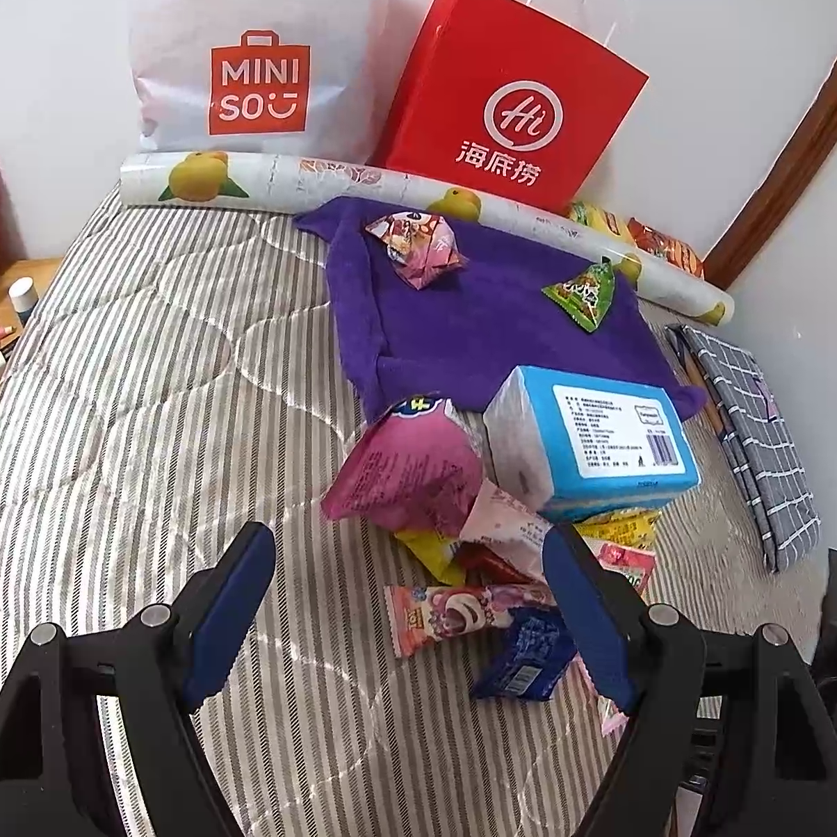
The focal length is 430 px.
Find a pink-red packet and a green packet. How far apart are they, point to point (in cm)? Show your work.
Pink-red packet: at (414, 468), depth ≈ 20.0 cm
Green packet: at (588, 295), depth ≈ 40.2 cm
Difference across the image ≈ 23.5 cm
Depth difference = 40.2 - 20.0 = 20.2 cm
Straight-line distance = √(difference across the image² + depth difference²) = √(23.5² + 20.2²) = 31.0 cm
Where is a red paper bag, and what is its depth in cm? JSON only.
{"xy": [511, 104], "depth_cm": 33.3}
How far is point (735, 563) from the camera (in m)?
0.31
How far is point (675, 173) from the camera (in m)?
0.52
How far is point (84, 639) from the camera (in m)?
0.06
